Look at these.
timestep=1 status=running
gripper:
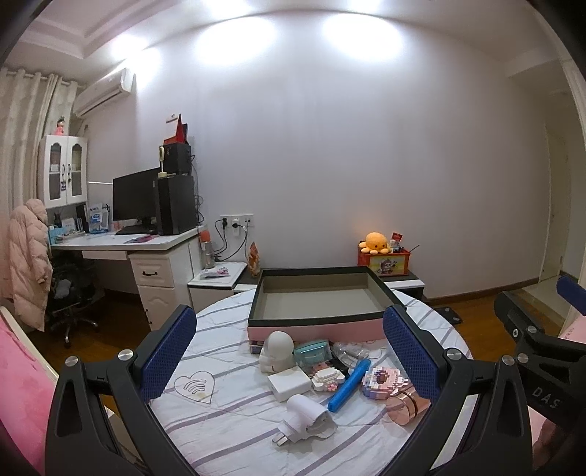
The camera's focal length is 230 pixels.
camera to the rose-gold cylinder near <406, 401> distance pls 18.1 cm
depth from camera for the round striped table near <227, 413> 21.5 cm
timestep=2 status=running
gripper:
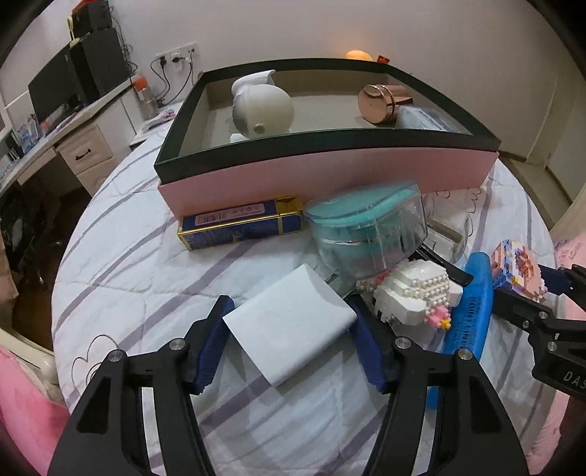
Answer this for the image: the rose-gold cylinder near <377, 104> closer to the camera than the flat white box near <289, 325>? no
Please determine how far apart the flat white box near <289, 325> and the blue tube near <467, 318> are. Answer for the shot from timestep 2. 9.7 cm
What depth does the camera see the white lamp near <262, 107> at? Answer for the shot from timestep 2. 12.3 cm
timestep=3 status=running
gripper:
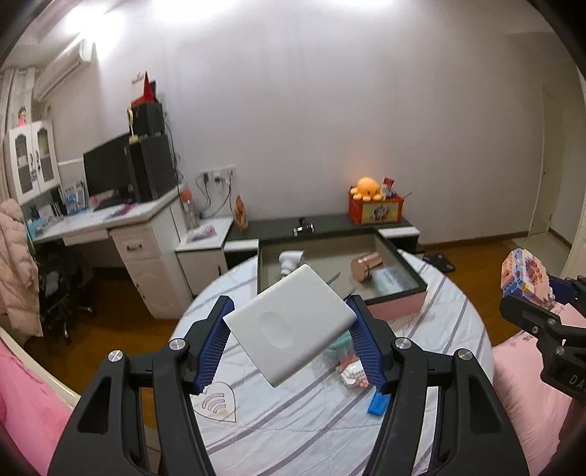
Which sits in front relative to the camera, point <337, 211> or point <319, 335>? point <319, 335>
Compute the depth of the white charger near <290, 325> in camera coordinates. 9.0 cm
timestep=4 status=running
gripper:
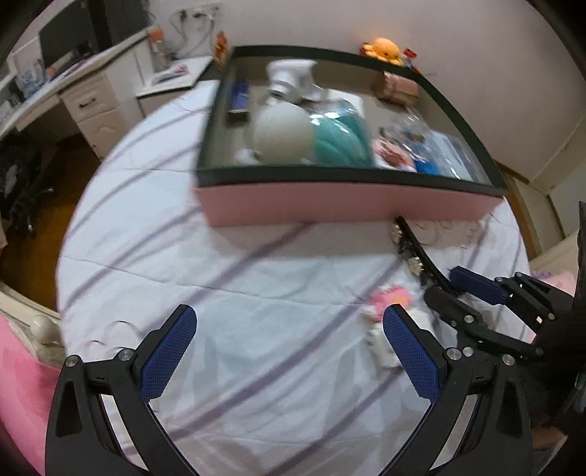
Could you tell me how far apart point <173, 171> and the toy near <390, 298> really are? 20.0 cm
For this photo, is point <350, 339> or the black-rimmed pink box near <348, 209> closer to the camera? point <350, 339>
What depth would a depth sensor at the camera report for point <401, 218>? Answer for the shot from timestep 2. 9.1 cm
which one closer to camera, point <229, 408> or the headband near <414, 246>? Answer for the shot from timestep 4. point <229, 408>
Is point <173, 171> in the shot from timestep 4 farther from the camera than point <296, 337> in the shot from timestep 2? yes
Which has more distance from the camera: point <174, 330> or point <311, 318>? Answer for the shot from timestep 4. point <311, 318>
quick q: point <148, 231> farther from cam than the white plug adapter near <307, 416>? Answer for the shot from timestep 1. yes
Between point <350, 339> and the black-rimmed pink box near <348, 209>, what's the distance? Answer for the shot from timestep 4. 8.8 cm
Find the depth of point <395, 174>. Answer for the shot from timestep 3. 141.8 cm
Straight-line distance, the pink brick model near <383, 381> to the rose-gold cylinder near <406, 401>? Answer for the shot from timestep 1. 6.2 cm
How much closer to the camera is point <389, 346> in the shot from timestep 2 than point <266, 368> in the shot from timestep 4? 4.9 cm
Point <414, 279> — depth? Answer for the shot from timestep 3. 35.2 cm
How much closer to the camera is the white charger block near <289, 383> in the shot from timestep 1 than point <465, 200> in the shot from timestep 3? 124.4 cm
